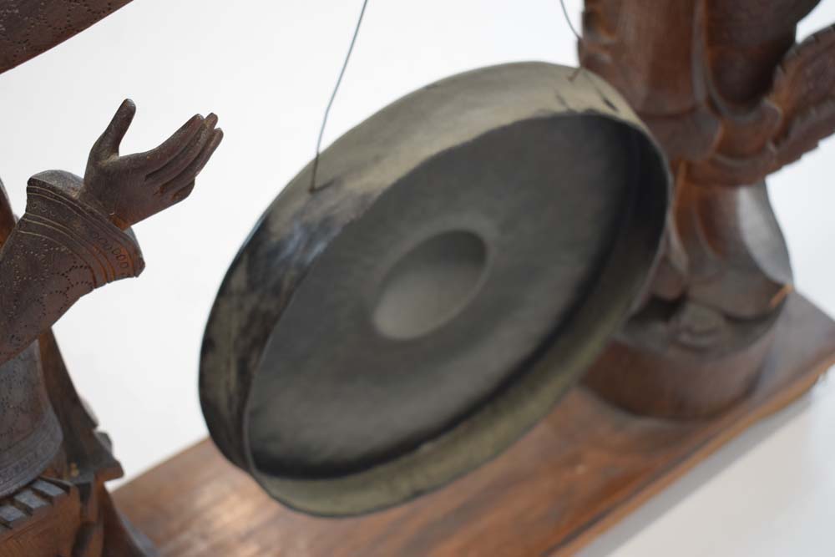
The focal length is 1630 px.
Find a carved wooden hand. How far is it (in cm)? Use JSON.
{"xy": [146, 169], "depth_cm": 51.6}
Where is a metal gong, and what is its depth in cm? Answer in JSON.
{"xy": [431, 286], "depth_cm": 66.0}
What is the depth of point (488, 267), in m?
0.673
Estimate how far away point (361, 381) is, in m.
0.672
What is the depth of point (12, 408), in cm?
59.4
